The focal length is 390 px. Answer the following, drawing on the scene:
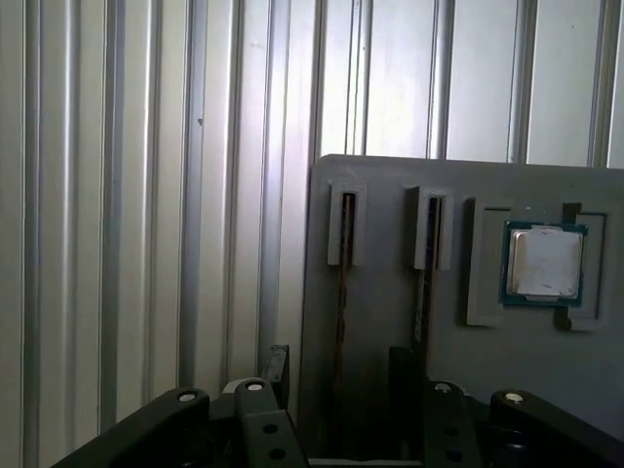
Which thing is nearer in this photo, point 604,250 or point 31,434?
point 604,250

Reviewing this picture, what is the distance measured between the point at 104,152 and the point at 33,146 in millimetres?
35

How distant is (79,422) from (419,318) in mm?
175

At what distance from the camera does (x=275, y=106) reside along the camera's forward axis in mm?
182

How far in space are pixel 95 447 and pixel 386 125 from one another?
6.38 inches

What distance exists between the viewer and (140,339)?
18.8 centimetres

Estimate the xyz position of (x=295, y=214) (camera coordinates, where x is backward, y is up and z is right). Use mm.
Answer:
(-184, 11, -8)

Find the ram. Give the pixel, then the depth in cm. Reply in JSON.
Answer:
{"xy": [340, 293], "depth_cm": 17.8}

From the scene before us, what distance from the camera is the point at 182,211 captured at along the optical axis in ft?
0.604

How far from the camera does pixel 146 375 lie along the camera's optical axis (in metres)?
0.189

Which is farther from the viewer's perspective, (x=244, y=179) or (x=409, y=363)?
(x=244, y=179)

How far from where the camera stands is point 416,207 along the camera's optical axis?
0.163m

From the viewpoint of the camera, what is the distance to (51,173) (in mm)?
184

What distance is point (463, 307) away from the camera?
18.0cm

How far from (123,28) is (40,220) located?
0.331ft

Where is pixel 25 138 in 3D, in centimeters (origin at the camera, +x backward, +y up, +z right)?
(-18.4, 4.8, -13.8)

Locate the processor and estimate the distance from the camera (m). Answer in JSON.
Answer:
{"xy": [543, 261], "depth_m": 0.166}

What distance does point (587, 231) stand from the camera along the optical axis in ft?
0.550
